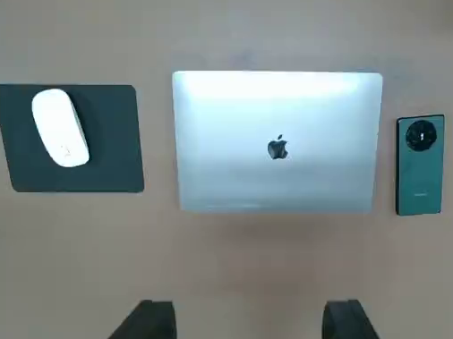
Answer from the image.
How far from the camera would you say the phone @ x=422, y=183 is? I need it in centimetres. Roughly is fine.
55 centimetres
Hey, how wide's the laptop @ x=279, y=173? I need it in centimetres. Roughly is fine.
21 centimetres
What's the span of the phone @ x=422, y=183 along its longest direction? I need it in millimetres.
156 millimetres
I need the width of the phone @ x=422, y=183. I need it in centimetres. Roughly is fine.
8 centimetres
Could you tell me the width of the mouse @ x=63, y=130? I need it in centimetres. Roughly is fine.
6 centimetres
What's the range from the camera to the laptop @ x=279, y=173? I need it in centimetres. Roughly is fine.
54 centimetres
